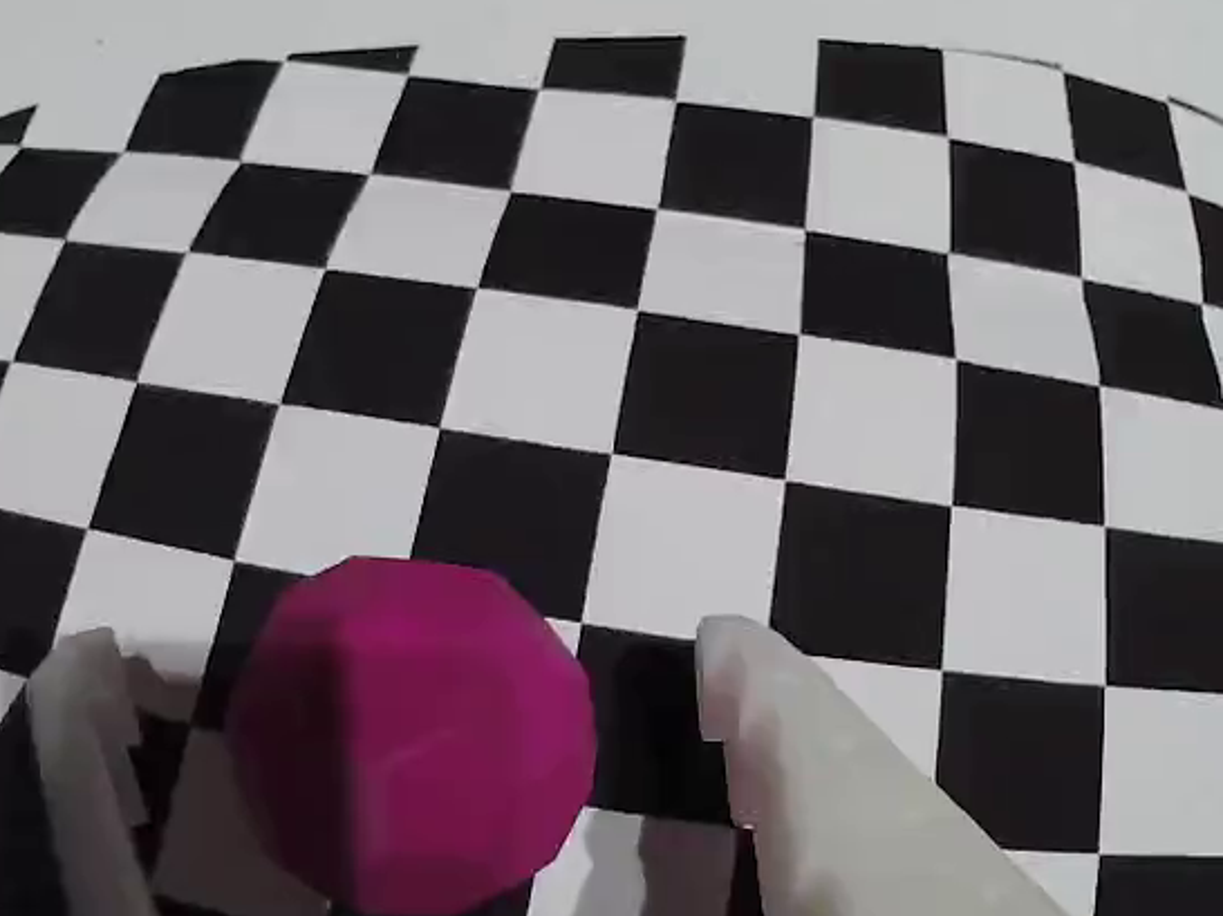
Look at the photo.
Across, is the pink ball at [413, 733] bigger than 1 cm?
A. No
B. Yes
=> B
Find the depth of the pink ball at [413, 733].
A. 5.1 cm
B. 9.5 cm
C. 17.5 cm
=> B
